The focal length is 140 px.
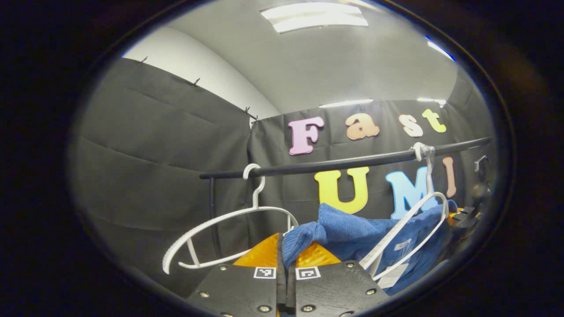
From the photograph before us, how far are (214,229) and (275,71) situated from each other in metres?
2.324

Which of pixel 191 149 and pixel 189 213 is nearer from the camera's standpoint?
pixel 189 213

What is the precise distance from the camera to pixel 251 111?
4.628 feet

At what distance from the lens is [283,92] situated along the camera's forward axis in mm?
2298

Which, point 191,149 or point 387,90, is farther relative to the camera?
point 387,90

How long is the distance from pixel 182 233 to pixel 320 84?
2.790m

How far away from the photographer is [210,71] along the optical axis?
3.702 ft

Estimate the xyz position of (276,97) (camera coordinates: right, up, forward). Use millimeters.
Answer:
(-115, 1365, 2431)

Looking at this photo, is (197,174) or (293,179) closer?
(197,174)

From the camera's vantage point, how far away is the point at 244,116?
126.9 centimetres

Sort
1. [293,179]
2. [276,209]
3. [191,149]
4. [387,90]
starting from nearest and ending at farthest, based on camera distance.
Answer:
1. [276,209]
2. [191,149]
3. [293,179]
4. [387,90]

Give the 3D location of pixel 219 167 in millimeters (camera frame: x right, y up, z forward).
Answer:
(-430, -53, 896)

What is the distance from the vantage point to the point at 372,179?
70.0 cm

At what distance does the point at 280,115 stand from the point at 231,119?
44.1cm

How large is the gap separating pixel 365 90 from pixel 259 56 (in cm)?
194.5

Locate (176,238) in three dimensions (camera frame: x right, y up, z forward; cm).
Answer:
(-57.2, -48.1, 48.4)

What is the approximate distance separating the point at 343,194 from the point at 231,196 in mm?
732

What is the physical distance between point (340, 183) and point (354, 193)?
4.36 inches

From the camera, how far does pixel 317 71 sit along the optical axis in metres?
1.790

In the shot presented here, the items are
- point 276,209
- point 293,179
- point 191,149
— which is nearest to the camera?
point 276,209

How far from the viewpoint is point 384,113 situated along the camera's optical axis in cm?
81.8

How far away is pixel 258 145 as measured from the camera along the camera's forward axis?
1.142 m

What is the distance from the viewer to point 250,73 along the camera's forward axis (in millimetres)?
1793
